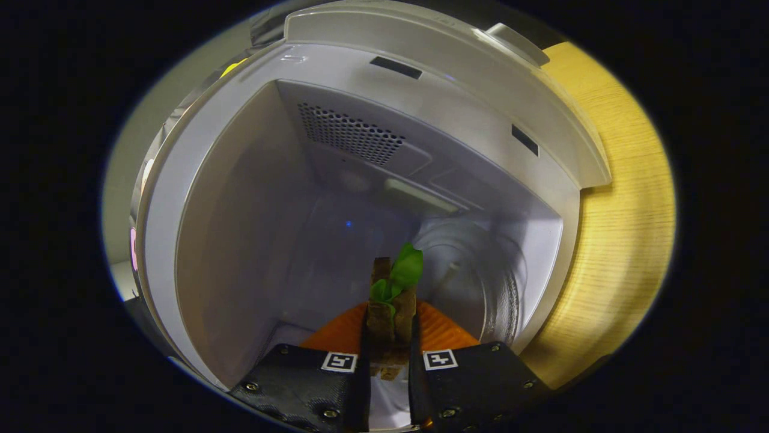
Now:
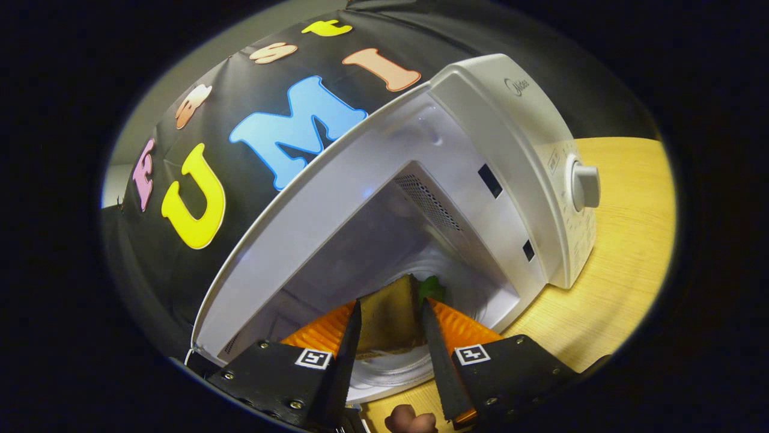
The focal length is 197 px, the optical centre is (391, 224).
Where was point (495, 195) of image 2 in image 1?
[416, 77]
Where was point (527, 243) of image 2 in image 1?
[515, 129]
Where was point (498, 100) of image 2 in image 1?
moved
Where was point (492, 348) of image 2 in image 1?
on the gripper
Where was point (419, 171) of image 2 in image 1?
[295, 90]
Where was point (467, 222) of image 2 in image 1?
[395, 116]
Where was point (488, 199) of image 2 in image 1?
[405, 81]
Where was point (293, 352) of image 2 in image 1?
on the gripper
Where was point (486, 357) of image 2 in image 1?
on the gripper
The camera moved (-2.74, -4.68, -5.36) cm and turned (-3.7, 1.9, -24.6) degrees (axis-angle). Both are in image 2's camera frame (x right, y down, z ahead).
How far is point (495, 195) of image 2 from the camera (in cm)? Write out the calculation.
Match in image 1: (416, 77)
Lens distortion: too large to triangulate
Depth by eye ≈ 11.2 cm
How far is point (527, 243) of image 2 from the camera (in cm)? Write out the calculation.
Match in image 1: (515, 129)
Lens distortion: too large to triangulate
Depth by eye ≈ 13.0 cm
